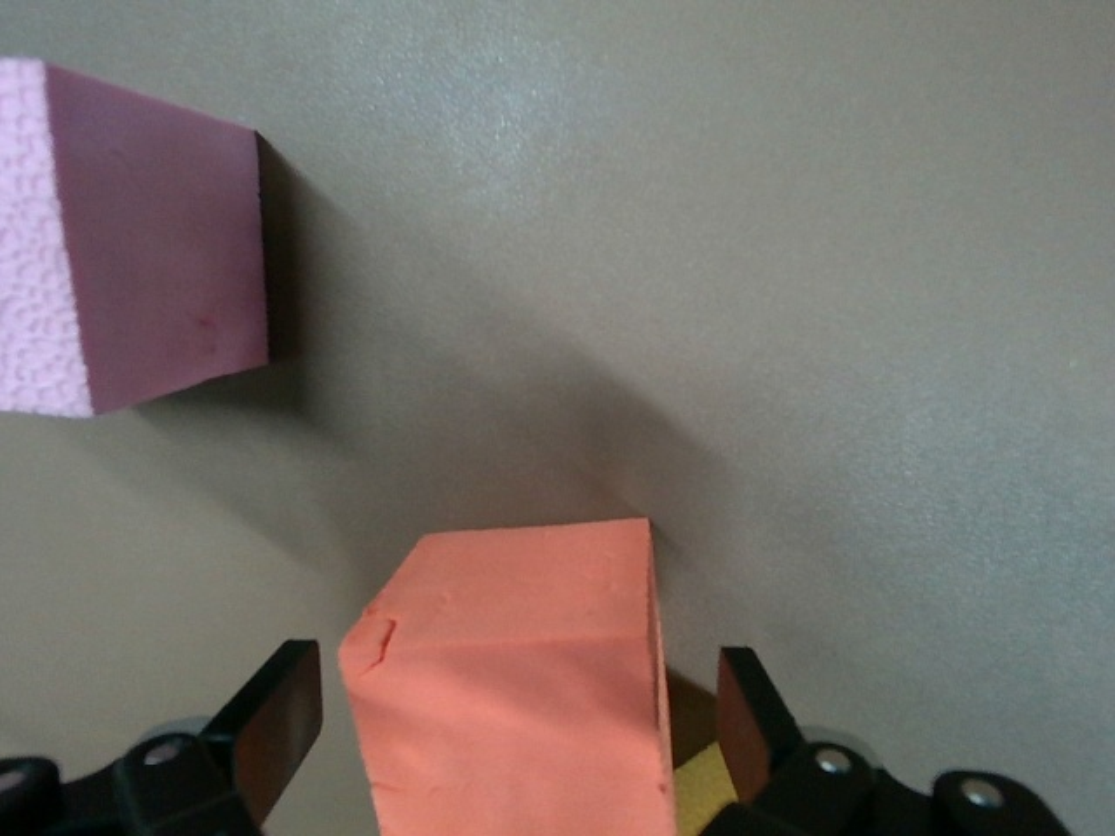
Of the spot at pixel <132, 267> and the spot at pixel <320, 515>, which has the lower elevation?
The spot at pixel <320, 515>.
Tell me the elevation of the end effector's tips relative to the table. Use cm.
2.8 centimetres.
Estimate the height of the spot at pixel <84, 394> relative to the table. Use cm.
6.2 centimetres.
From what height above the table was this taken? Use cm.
17.1 centimetres.
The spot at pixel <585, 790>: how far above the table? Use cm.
6.0 centimetres.
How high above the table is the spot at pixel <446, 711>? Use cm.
6.0 centimetres.
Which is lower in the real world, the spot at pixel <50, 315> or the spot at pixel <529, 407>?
The spot at pixel <529, 407>.
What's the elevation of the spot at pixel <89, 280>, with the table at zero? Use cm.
5.9 centimetres.
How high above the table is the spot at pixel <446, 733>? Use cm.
6.0 centimetres.
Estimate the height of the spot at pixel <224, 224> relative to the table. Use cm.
1.6 centimetres.
